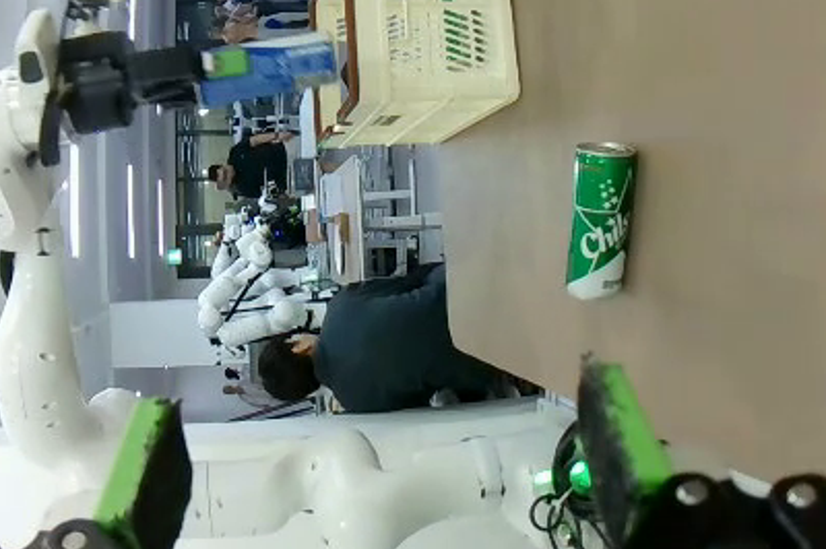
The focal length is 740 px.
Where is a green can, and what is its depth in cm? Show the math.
Location: (601, 221)
Opposite edges: (571, 219), (631, 223)
Size in the image = √((631 − 571)² + (223 − 219)²) = 60 px
Actual size ≈ 5.3 cm
Depth = focal length × actual size ÷ size in the image = 740 × 5.3 ÷ 60 = 65.4 cm
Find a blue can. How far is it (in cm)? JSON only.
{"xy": [263, 65], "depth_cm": 66.2}
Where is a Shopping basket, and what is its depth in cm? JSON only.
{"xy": [422, 42], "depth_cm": 85.1}
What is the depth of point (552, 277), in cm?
81.4
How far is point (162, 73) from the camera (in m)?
0.639
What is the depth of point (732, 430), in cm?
48.8
